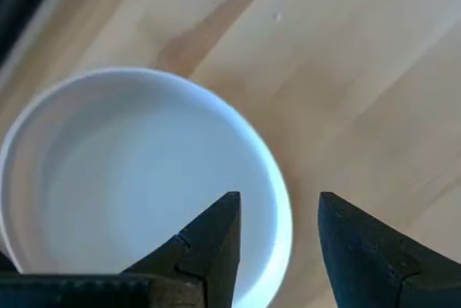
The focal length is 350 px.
Is the off-white plate located at (122,198) to the gripper's left or to its right? Answer in a sentence. -> To center on the off-white plate located at (122,198), the arm must translate left.
How far does the off-white plate located at (122,198) lie from the point of view of this shot? Measure in centimeters. Answer in a sentence. -> Along the camera's viewing axis, the off-white plate located at (122,198) is 23.0cm out.
